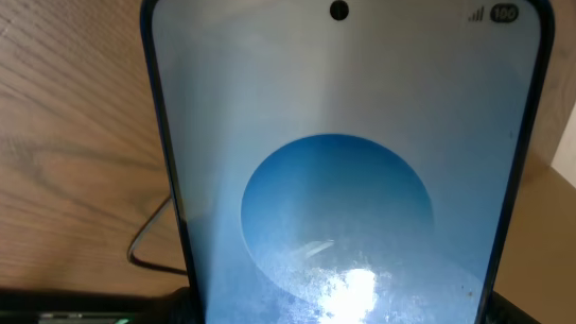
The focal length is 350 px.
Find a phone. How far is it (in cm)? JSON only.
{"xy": [346, 102], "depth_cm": 6.7}
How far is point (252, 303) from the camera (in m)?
0.087
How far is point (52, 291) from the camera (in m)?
0.358
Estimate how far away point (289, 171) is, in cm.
7.3
